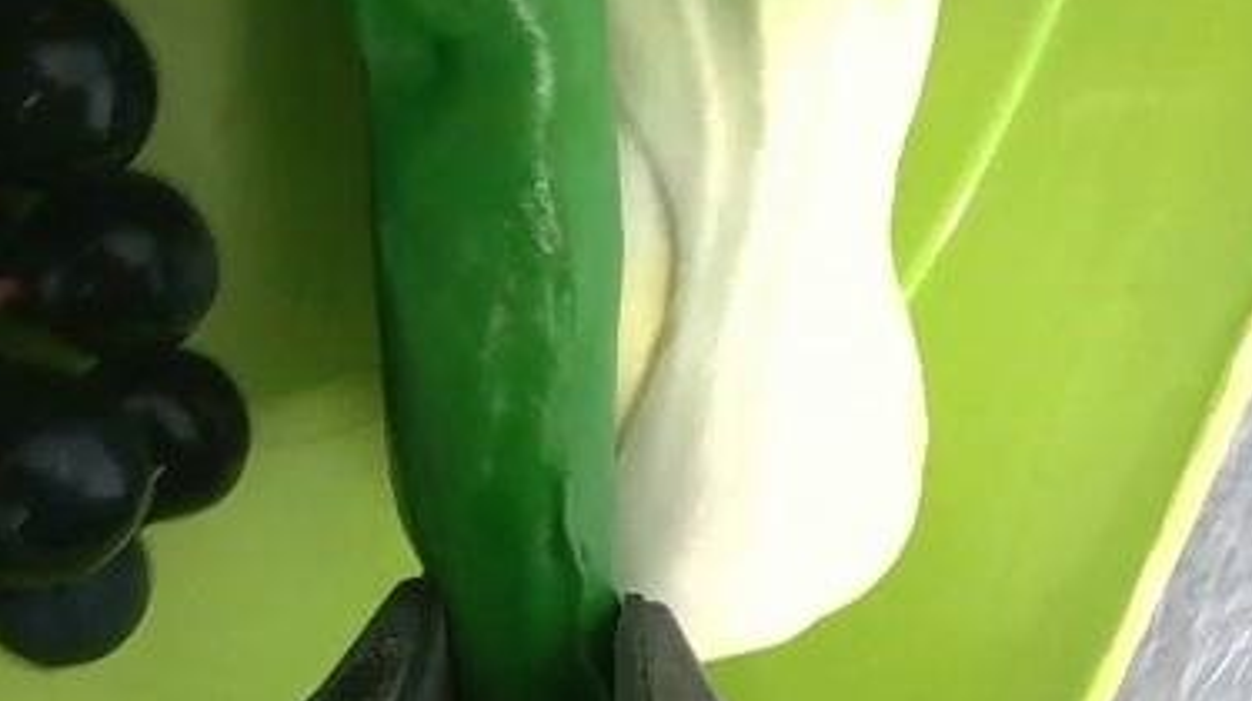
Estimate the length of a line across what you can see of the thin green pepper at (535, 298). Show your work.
Actual size ~ 2.1 cm
Opposite edges: (382, 327), (618, 283)
Size in pixels = sqrt((618 - 382)**2 + (327 - 283)**2) = 240 px
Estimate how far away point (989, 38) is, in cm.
18.1
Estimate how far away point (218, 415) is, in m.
0.145
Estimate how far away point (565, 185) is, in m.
0.117
